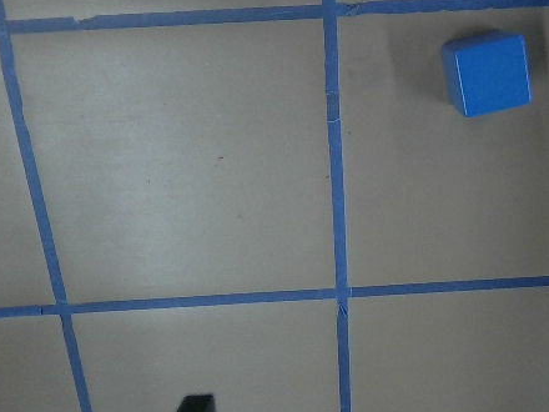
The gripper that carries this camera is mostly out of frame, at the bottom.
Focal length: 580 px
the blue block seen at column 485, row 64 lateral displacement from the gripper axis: right by 8.5 centimeters
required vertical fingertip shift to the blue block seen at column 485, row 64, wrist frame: up by 12.1 centimeters
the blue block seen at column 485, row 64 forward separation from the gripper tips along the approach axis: 26.0 centimeters
